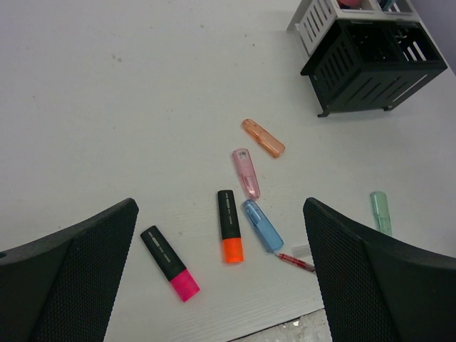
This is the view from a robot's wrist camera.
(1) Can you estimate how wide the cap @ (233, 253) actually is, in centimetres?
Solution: 2.7 cm or so.
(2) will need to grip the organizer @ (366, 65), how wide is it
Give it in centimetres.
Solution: I'd say 16.1 cm.
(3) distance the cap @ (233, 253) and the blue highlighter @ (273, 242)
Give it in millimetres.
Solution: 62 mm or so.
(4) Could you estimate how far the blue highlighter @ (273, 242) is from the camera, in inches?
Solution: Roughly 15.8 in.
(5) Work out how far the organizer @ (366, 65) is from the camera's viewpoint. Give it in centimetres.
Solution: Its depth is about 42.1 cm.
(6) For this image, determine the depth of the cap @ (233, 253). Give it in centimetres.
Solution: Roughly 38.1 cm.
